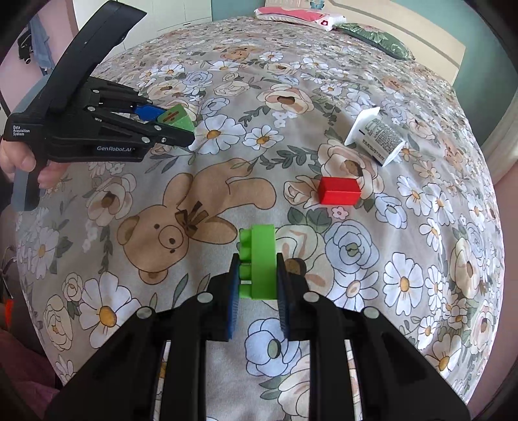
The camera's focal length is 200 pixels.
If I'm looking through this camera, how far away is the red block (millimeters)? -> 179 millimeters
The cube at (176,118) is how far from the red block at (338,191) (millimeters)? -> 170 millimeters
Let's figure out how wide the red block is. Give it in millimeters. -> 28 millimeters
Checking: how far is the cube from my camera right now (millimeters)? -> 164 millimeters
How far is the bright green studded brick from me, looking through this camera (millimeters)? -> 105 millimeters
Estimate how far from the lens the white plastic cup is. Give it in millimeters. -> 202 millimeters
